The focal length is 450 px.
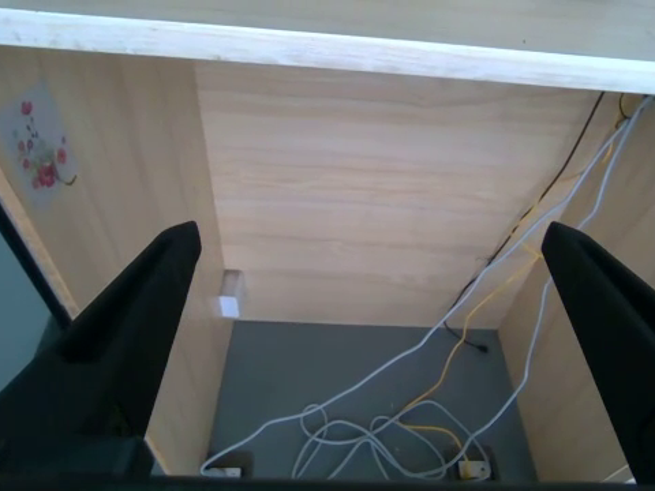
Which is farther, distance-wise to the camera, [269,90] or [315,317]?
[315,317]

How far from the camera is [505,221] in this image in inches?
37.85

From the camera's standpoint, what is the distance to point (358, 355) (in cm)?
116.9

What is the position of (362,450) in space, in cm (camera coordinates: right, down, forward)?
(8.1, 47.7, 102.0)

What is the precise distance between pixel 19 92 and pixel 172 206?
0.338 m

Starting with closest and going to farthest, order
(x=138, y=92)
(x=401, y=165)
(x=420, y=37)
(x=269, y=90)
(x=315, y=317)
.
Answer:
(x=420, y=37)
(x=138, y=92)
(x=269, y=90)
(x=401, y=165)
(x=315, y=317)

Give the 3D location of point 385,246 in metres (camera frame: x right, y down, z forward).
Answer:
(0.133, 0.005, 1.016)

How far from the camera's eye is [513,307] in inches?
44.92

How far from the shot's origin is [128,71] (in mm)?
496

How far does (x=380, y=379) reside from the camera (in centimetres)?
112.7

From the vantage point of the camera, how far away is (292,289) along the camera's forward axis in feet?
3.681

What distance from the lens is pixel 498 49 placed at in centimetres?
21.5

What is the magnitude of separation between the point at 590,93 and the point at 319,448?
90.8cm

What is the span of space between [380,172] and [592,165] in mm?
401

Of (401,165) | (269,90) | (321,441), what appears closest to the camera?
(269,90)

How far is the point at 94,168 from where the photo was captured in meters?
0.444

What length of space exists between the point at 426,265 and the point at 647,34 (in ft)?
2.708

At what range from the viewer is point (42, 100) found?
35.8 cm

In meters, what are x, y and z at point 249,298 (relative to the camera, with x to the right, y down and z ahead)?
(-0.198, 0.137, 1.142)

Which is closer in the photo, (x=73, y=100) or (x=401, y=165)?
(x=73, y=100)

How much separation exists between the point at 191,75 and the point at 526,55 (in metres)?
0.608

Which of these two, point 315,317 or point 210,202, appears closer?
point 210,202

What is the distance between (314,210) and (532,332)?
1.965 ft
